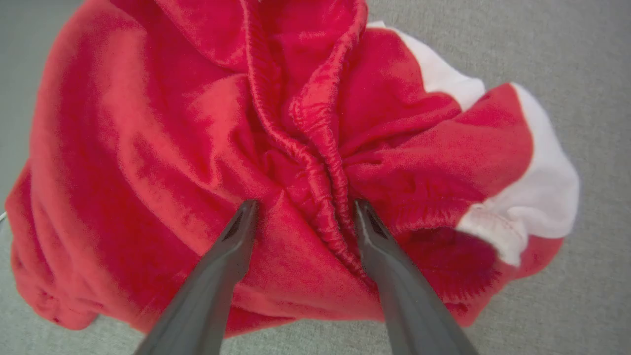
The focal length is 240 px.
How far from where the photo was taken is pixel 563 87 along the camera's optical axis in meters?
0.167

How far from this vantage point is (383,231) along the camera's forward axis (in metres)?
0.085

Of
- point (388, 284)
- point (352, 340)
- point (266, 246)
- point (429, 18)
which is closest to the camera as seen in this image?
point (388, 284)

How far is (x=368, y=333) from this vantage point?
0.128 meters

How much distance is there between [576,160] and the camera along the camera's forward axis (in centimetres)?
15.3

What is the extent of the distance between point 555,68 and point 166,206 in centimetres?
27.3

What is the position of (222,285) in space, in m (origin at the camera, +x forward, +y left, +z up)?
(0.069, 0.026, -0.028)

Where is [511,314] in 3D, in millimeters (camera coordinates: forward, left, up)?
(131, -111, -71)

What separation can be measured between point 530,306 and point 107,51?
258 mm

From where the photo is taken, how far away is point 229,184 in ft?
0.331

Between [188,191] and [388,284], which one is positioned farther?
[188,191]

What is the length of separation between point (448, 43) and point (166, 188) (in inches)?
7.87

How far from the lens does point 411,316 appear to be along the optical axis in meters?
0.061

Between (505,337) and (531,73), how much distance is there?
0.179 m

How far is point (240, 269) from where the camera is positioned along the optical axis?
8.1 cm

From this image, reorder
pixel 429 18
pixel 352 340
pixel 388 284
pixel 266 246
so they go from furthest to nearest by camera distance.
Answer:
1. pixel 429 18
2. pixel 352 340
3. pixel 266 246
4. pixel 388 284

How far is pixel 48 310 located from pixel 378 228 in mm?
179

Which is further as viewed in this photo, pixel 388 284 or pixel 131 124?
pixel 131 124

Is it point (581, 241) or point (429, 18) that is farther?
point (429, 18)

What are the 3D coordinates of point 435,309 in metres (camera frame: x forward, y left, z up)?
(0.060, -0.031, -0.031)

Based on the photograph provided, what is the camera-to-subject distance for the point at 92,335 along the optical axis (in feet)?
0.421

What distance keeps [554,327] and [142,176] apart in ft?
0.757

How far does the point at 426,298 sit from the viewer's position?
0.206ft
